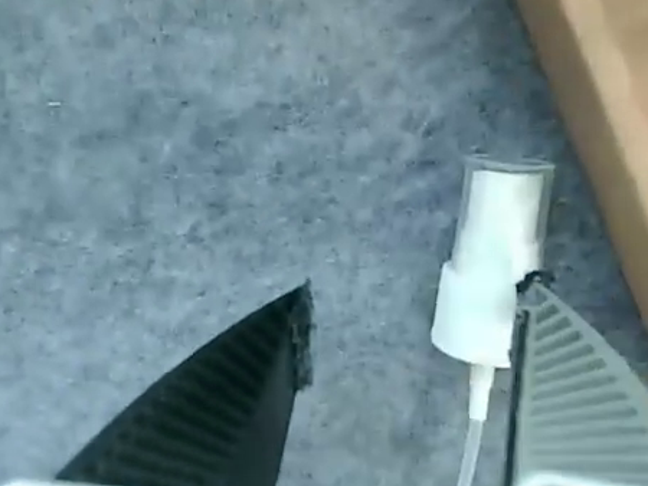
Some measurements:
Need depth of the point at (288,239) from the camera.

Estimated at 150 mm.

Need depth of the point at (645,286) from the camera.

Estimated at 123 mm.

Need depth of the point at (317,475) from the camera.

Estimated at 167 mm.

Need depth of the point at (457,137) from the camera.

Estimated at 139 mm.

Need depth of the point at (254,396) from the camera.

Estimated at 105 mm.

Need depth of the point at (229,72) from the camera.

Estimated at 140 mm.

